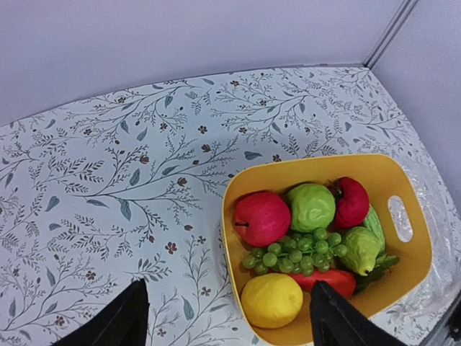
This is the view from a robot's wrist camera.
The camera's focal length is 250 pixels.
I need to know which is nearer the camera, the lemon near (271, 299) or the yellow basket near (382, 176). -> the lemon
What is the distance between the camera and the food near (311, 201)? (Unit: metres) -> approx. 0.32 metres
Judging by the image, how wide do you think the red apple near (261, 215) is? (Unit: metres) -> approx. 0.08 metres
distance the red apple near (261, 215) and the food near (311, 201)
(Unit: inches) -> approx. 3 inches
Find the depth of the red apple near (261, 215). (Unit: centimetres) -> approx. 30 centimetres
